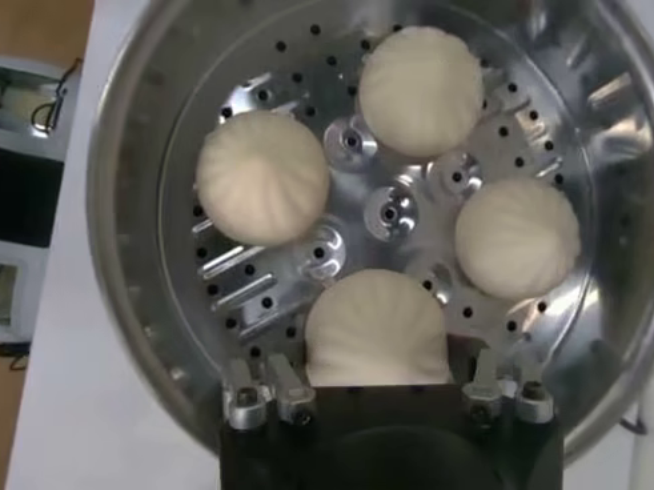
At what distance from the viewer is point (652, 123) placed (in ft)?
0.73

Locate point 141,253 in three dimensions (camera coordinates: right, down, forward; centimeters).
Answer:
(-9.6, 0.5, 23.8)

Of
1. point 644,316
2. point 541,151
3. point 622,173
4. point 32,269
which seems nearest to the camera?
point 644,316

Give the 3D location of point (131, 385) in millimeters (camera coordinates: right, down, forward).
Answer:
(-178, 129, 415)

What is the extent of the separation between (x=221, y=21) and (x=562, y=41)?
0.20 metres

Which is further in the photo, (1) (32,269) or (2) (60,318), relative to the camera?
(1) (32,269)

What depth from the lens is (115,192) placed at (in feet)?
0.70

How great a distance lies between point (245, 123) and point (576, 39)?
0.630 feet

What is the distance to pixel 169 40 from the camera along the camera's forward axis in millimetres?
225

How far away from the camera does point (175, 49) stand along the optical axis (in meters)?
0.23

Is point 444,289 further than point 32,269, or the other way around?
point 32,269

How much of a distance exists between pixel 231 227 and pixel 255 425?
0.12 metres

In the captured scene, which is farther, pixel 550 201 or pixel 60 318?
pixel 60 318

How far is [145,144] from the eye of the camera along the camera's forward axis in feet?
0.80

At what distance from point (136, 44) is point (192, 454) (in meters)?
0.35

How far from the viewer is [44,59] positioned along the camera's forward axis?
3.840ft

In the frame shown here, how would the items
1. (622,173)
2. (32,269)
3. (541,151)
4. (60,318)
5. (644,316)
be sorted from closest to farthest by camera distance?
(644,316)
(622,173)
(541,151)
(60,318)
(32,269)

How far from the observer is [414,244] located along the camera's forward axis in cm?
27.7

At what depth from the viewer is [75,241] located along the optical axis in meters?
0.42

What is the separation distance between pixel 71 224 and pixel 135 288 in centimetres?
25.1

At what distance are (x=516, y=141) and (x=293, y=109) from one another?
0.475 ft

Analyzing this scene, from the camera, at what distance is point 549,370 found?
0.26m

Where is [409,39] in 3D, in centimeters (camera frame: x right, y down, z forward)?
(4.4, -11.0, 23.2)
